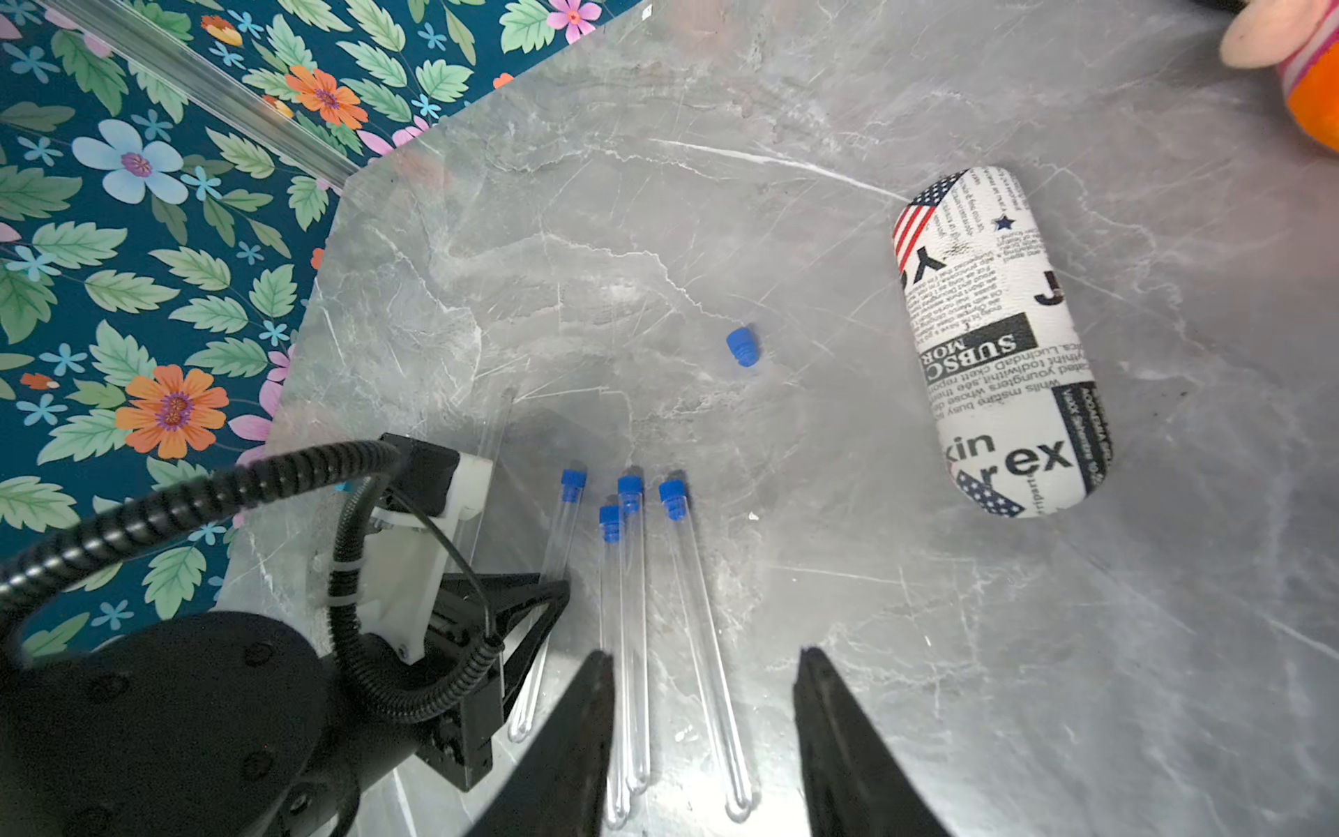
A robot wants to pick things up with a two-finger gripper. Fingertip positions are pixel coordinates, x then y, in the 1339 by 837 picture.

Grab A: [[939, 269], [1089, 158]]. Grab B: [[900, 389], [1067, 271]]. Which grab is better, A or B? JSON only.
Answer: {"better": "B", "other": "finger_hits_object"}

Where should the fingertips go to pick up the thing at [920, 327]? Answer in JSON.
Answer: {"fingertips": [[895, 363], [1083, 315]]}

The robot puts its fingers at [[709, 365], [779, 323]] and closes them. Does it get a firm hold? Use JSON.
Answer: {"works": true}

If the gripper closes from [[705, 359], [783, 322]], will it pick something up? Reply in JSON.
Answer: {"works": true}

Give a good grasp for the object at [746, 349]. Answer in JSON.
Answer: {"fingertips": [[722, 367], [771, 336]]}

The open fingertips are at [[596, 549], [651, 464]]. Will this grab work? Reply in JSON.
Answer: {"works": true}

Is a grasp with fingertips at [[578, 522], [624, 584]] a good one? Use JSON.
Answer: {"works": false, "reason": "misses"}

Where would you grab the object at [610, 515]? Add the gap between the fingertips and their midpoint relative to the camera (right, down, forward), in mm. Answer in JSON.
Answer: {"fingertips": [[607, 490], [646, 528]], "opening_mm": 41, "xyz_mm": [-41, 61, 305]}

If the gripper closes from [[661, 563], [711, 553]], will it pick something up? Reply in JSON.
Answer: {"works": false, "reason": "misses"}

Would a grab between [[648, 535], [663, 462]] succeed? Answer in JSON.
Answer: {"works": false, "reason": "slips"}

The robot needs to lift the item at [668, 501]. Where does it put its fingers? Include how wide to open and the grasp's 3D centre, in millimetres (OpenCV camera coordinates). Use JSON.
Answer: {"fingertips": [[656, 510], [702, 496]], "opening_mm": 33, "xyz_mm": [-6, 54, 287]}

